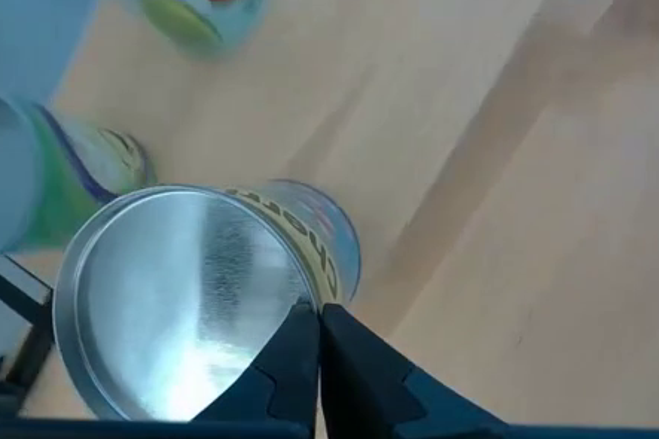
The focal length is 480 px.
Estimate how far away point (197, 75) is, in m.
0.238
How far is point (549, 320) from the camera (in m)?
0.335
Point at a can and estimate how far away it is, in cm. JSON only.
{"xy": [15, 170], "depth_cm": 17.7}
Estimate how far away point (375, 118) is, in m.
0.217
